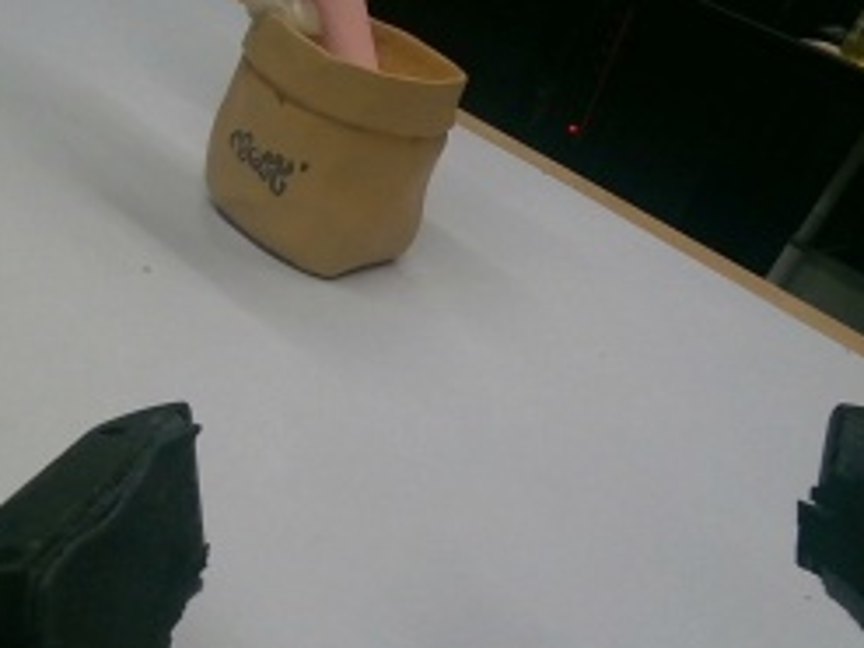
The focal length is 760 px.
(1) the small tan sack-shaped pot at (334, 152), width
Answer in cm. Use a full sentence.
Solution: The small tan sack-shaped pot at (334, 152) is roughly 7.9 centimeters across.
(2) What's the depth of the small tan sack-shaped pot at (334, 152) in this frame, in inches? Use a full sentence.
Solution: The camera is separated from the small tan sack-shaped pot at (334, 152) by 10.0 inches.
